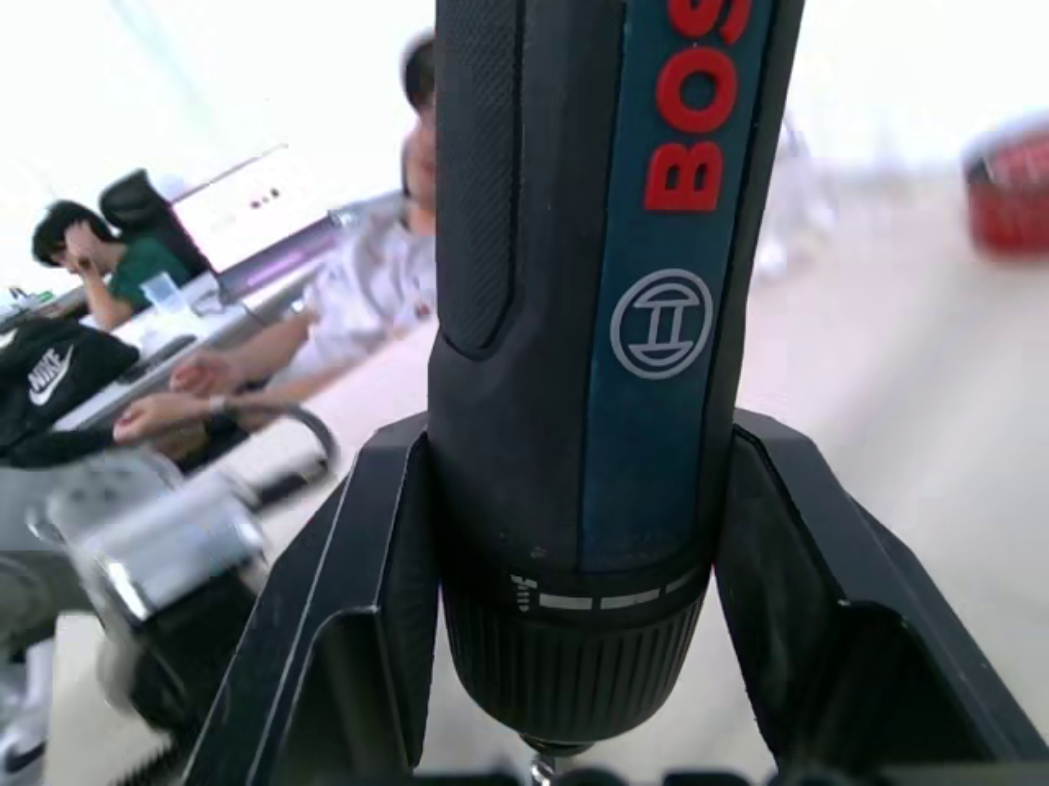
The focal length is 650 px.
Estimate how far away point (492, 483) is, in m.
0.073
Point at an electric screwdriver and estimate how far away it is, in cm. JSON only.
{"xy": [610, 126], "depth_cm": 5.8}
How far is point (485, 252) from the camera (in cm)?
6.6
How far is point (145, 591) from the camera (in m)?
0.200
